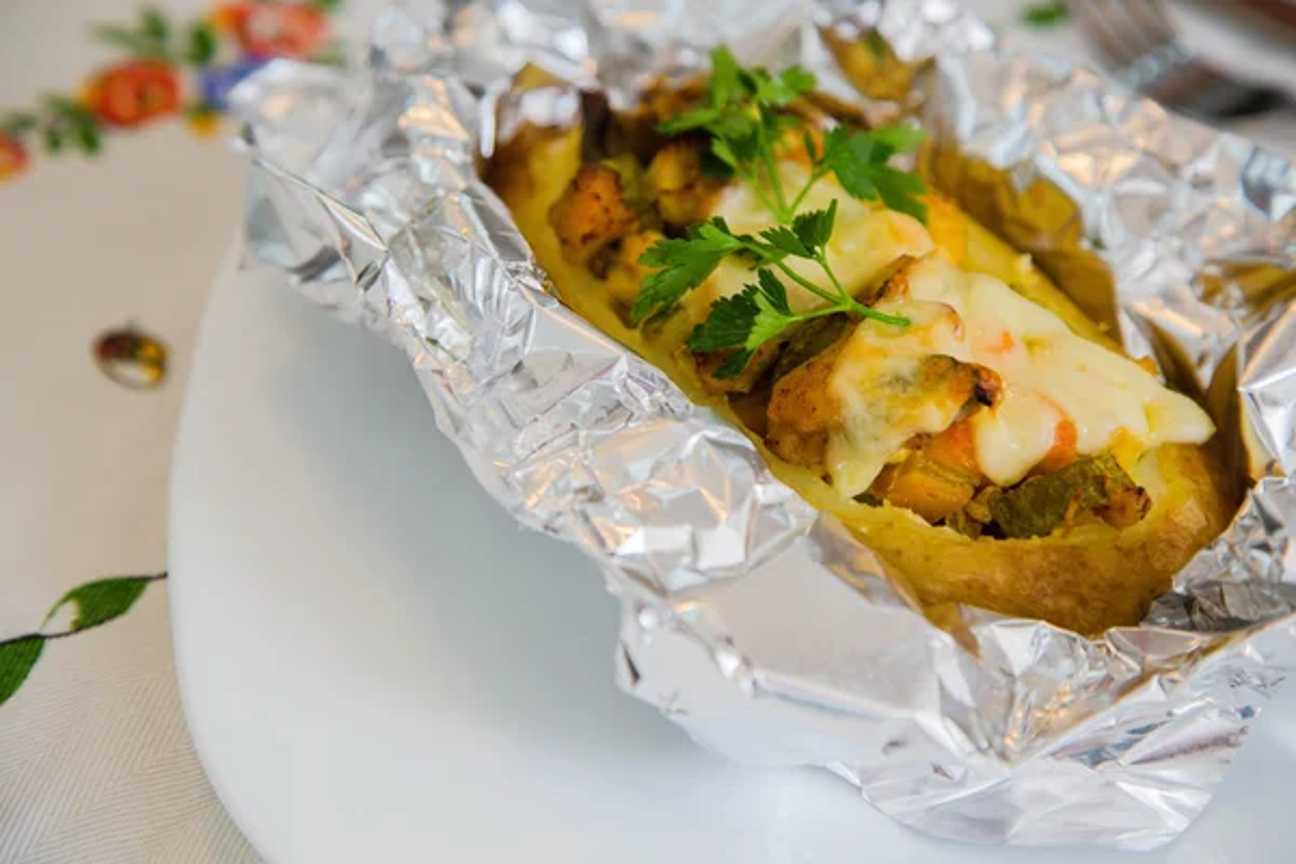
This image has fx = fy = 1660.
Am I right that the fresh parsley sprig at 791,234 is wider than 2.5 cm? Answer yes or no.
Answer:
Yes.
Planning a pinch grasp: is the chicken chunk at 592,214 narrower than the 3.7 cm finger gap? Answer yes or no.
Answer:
Yes.
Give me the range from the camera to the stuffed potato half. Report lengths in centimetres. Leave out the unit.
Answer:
22.1
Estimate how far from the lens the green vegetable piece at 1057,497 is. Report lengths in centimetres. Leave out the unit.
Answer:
22.5
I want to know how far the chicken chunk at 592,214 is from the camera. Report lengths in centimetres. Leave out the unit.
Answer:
25.6
